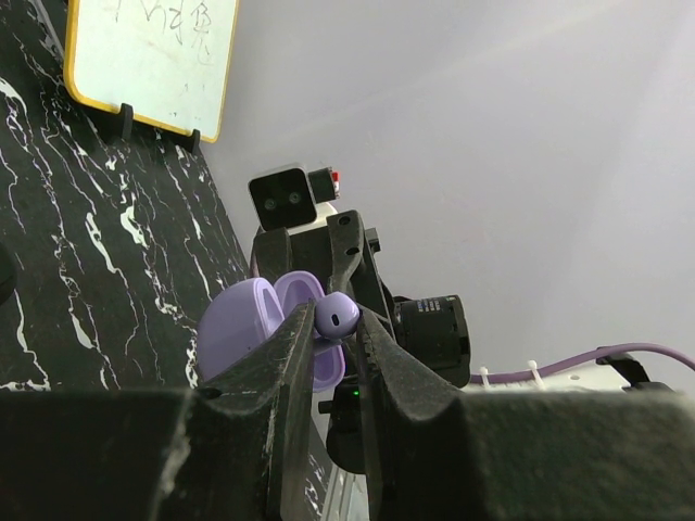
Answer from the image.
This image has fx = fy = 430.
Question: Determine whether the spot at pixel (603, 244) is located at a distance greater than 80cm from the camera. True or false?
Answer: false

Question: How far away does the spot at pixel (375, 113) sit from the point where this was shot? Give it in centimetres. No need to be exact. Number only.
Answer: 62

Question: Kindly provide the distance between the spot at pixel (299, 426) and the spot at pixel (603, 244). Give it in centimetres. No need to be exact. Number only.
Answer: 65

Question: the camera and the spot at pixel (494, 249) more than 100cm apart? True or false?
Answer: false

